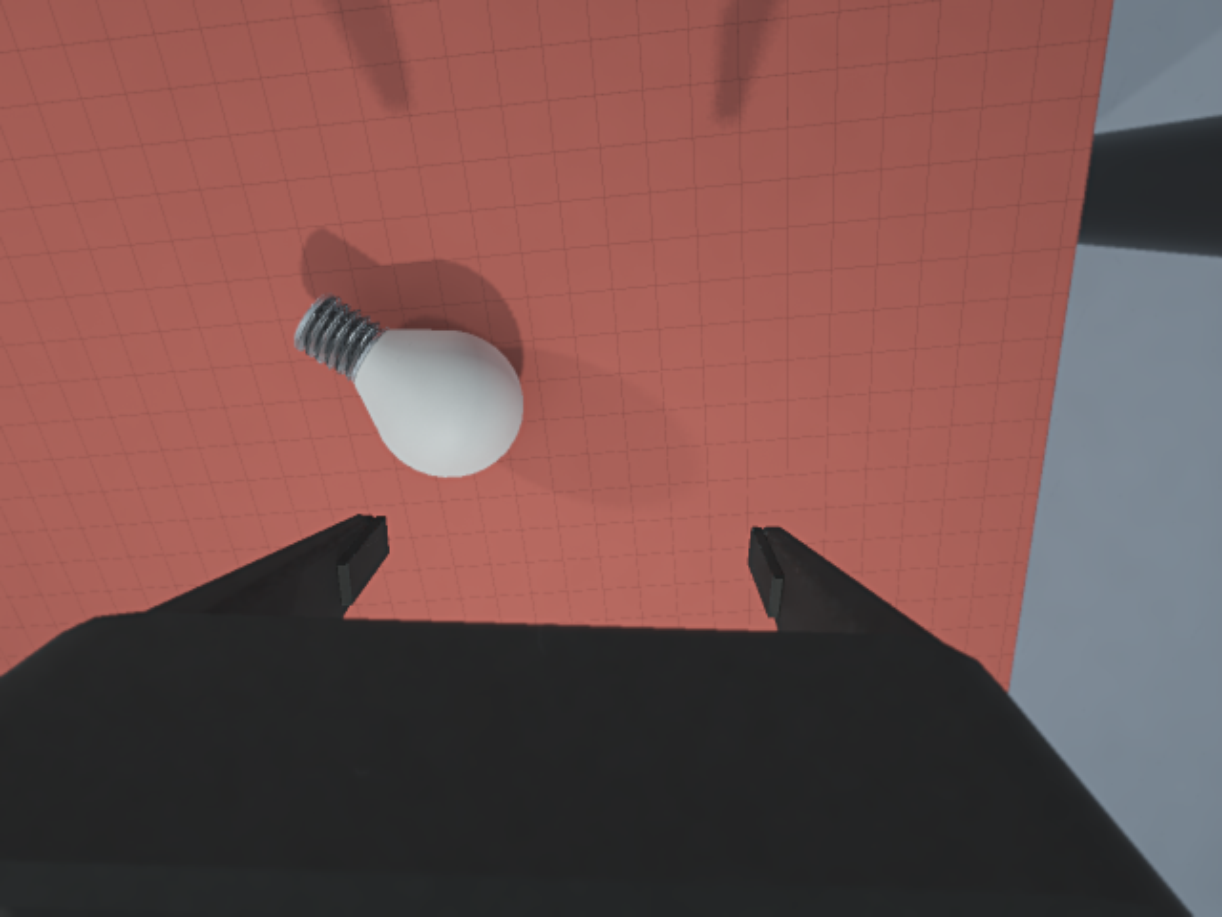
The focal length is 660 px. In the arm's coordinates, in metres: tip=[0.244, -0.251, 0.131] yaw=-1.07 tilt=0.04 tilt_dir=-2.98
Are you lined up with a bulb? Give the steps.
Bulb: pixel (421, 386)
Where the gripper would land: (597, 381)
Error right in the image ≈ -0.060 m
Error up in the image ≈ 0.010 m
Image right, in the arm's axes = (cos(yaw), sin(yaw)) = (cos(-1.07), sin(-1.07)) = (0.480, -0.877)
Image up, in the arm's axes = (-sin(yaw), cos(yaw)) = (0.877, 0.480)
Move = error right · image right + error up · image up = -0.060 · (0.480, -0.877) + 0.010 · (0.877, 0.480) = (-0.020, 0.057) m
Target = tip + move = (0.244, -0.251) + (-0.020, 0.057) = (0.224, -0.194) m
Distance to move = √((-0.020)² + 0.057²) = 0.060 m
Lined up (within 0.02 m)? 0.060 ≥ 0.02, so no
